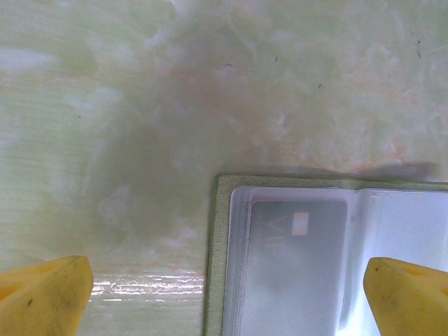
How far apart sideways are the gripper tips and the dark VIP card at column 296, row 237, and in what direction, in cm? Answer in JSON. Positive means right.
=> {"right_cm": 3.3}
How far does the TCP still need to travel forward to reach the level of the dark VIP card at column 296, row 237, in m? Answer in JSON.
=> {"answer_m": 0.029}
